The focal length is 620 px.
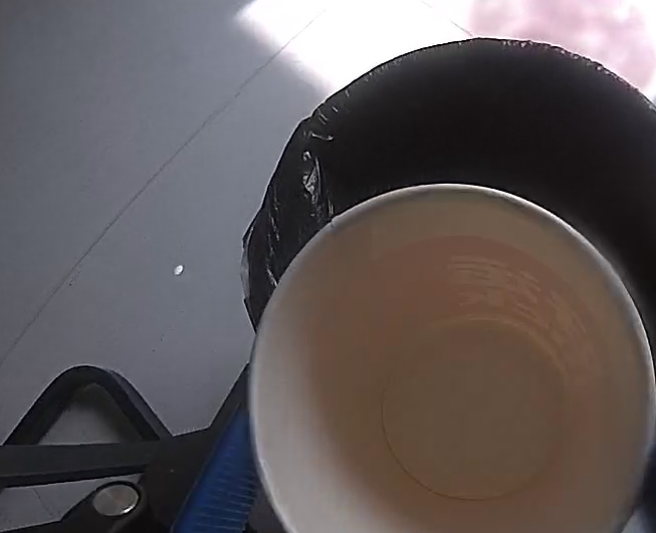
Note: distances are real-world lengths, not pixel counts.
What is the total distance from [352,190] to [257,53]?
1.485 ft

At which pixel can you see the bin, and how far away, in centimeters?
(511,131), 37.9 centimeters

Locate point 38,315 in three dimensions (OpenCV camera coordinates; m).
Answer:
(-0.391, 0.069, 0.763)

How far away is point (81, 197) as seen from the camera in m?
0.78

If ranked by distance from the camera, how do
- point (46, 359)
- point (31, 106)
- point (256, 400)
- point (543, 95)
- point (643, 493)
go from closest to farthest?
point (643, 493), point (256, 400), point (543, 95), point (46, 359), point (31, 106)

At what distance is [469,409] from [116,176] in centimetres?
74.9

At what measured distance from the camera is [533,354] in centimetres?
10.0

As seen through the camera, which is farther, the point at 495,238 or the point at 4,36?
the point at 4,36

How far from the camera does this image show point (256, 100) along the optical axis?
2.423 ft

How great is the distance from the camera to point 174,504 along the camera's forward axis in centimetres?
8.3

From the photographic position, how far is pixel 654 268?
0.34 meters

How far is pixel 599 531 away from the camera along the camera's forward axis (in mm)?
82

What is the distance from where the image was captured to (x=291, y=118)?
71.8 cm

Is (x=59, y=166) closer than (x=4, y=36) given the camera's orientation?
Yes

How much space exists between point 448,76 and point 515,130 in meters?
0.06

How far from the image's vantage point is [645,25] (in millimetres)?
623

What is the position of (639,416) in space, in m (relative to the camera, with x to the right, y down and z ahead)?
(0.047, 0.024, 0.085)

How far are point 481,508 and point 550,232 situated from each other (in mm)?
50
